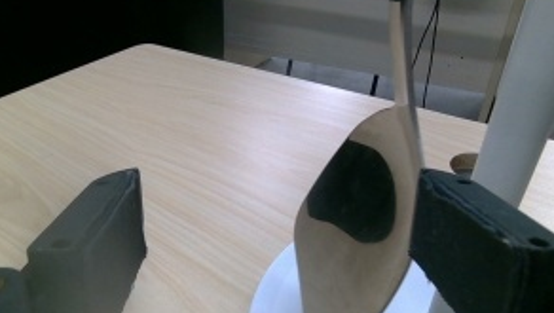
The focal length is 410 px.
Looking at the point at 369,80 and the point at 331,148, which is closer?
the point at 331,148

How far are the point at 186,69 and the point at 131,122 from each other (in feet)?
0.511

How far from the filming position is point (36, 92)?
52.7cm

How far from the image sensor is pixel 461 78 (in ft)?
4.620

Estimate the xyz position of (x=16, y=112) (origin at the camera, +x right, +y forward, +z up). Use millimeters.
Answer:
(-317, 475, 53)

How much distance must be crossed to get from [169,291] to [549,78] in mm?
224

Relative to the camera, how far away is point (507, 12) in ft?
4.112

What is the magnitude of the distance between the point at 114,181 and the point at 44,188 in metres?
0.309

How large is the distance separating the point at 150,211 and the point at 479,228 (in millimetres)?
282

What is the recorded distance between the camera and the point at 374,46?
1501mm

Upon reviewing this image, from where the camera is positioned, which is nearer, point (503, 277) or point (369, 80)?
point (503, 277)

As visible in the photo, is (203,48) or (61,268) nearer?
(61,268)

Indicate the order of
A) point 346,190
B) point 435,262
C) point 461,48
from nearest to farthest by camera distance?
point 435,262 → point 346,190 → point 461,48

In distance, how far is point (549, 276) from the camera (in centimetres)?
6.9

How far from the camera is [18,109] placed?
484 mm

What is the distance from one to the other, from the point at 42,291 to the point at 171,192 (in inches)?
11.05

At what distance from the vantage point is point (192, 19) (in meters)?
1.404

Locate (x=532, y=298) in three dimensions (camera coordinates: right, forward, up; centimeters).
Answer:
(4.1, 6.9, -2.3)

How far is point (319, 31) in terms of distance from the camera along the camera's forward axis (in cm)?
158.4

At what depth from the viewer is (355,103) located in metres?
0.474

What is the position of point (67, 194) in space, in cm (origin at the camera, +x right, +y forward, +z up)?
(-18.2, 34.1, -3.3)

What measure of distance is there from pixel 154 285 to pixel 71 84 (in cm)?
39.3

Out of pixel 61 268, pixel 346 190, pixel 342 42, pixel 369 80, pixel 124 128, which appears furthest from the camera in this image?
pixel 369 80
